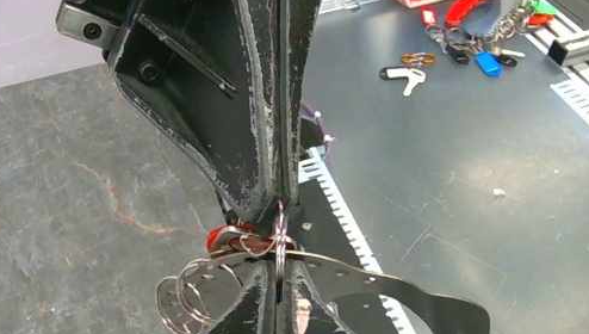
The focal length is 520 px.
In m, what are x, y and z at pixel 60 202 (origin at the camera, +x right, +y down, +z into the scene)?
(-0.274, 0.041, 0.594)

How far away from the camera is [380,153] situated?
0.631 metres

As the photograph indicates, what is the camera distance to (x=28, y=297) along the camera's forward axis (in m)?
0.510

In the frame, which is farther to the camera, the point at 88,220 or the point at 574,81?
the point at 574,81

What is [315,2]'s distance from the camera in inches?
6.44

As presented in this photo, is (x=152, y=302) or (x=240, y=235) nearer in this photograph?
(x=240, y=235)

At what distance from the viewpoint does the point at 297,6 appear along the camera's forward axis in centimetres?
15.7

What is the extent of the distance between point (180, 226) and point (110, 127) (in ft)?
0.663

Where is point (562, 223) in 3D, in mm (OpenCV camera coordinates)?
(289, 62, 555)

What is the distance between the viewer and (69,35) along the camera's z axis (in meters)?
0.174

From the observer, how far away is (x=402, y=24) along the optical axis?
2.667 feet

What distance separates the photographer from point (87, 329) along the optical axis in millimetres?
486

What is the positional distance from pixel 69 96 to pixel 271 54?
2.165 feet

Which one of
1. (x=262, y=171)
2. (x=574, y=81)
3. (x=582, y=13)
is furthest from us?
(x=582, y=13)

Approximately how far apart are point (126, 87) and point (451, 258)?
0.438m

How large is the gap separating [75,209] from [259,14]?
51.1cm

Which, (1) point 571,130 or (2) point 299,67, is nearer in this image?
(2) point 299,67

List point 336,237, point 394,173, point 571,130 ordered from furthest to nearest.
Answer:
point 571,130 → point 394,173 → point 336,237

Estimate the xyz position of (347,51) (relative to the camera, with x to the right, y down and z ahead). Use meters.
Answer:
(0.077, -0.167, 0.770)

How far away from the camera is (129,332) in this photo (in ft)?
1.586

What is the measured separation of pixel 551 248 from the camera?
53.5 cm

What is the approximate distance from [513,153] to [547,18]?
0.995ft
